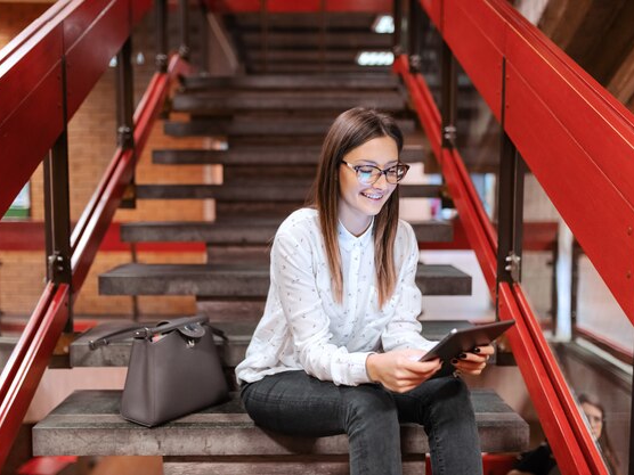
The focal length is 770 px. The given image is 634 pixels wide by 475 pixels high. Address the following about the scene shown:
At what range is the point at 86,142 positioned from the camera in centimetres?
258

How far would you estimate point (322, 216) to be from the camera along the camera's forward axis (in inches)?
71.8

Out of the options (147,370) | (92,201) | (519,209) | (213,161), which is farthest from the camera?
(213,161)

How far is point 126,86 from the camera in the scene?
314 centimetres

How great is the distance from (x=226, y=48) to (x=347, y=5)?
7.56 ft

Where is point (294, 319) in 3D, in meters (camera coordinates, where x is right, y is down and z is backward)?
(-0.05, 0.19, -1.74)

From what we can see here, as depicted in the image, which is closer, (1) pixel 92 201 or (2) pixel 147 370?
(2) pixel 147 370

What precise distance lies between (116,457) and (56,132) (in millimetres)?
926

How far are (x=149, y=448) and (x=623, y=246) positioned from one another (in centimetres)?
117

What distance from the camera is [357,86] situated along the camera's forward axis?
4219 millimetres

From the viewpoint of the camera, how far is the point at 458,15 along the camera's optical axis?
2.84 meters

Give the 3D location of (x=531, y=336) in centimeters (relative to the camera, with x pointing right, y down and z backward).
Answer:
(59, 27, -213)

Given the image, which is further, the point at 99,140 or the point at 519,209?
the point at 99,140

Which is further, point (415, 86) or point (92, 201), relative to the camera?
point (415, 86)

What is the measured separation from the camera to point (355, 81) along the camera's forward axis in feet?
14.0

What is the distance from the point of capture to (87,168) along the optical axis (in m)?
2.67

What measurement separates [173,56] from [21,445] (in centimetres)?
275

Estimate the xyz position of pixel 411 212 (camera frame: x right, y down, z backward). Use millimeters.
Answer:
(1808, -482, -14761)

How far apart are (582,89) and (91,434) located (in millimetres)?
1405

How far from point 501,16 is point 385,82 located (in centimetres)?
189

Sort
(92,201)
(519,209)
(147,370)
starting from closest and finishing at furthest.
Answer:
1. (147,370)
2. (519,209)
3. (92,201)

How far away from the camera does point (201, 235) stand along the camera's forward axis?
3.01 metres

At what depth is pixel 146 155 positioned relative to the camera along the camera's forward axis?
186 inches
